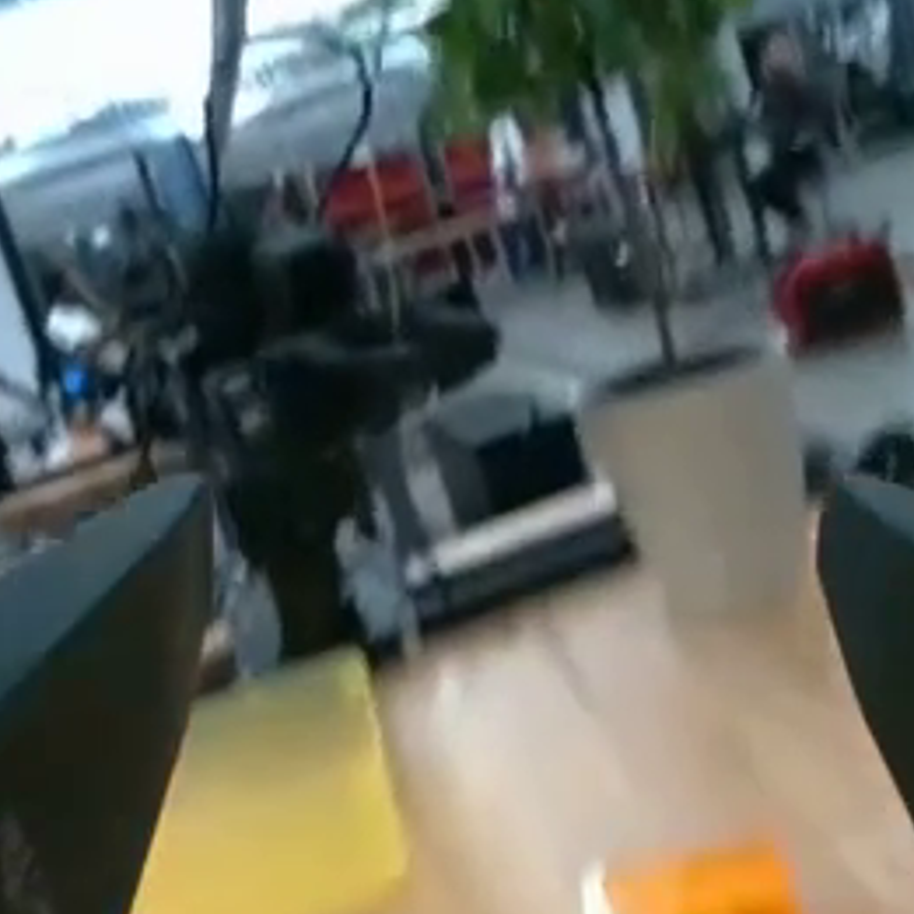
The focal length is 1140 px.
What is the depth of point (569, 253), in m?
5.741
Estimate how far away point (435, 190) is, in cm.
528.1
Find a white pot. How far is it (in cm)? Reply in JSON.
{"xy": [691, 435], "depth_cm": 63.3}
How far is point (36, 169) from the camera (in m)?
4.780
